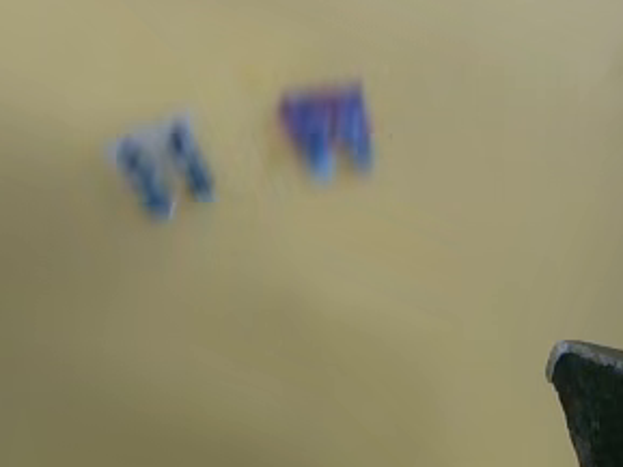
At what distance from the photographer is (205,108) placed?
0.559 ft

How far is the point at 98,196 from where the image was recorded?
0.153 meters

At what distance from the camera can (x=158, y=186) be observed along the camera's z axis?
15.8 centimetres

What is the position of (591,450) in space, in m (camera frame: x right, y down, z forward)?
(0.031, 0.024, 0.097)

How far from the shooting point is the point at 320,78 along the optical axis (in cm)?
18.3

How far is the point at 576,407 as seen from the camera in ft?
0.335

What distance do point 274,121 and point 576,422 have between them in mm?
93

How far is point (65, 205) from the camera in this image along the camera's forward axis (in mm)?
150

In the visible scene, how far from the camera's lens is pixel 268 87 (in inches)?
7.00

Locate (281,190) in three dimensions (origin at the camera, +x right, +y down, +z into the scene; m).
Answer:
(-0.006, -0.008, 0.166)

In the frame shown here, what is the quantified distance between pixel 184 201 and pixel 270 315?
0.028m

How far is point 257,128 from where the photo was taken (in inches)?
6.77

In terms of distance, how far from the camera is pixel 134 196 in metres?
0.155

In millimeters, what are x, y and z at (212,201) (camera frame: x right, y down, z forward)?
(-19, -6, 160)

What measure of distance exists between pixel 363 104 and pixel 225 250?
0.048 metres
